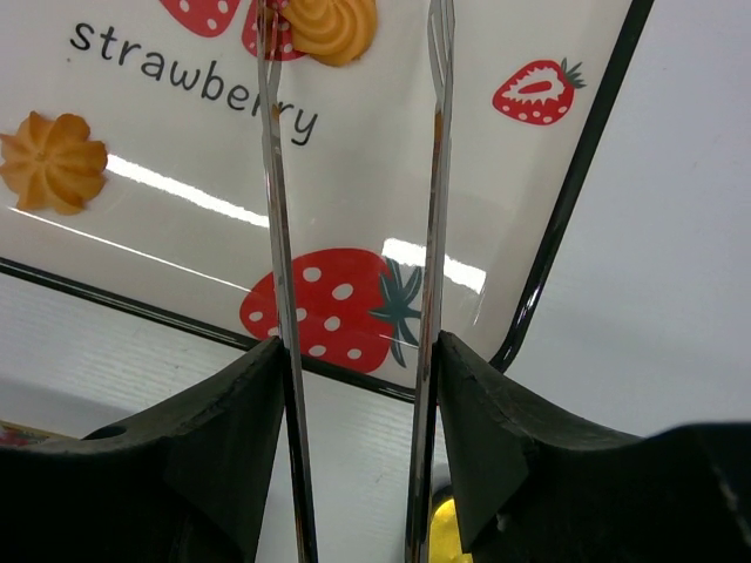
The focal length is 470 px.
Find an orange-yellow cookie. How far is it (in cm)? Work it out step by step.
Pixel: (53, 167)
Opposite edges: (49, 207), (55, 119)
Apparent span = √((55 - 49)² + (207 - 119)²) = 88 px
Real span ≈ 3.7 cm
Distance from the camera = focal length · real span / apparent span = 470 · 3.7 / 88 = 19.8 cm
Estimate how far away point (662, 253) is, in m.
0.24
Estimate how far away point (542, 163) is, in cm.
22.2
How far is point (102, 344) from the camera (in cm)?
21.0
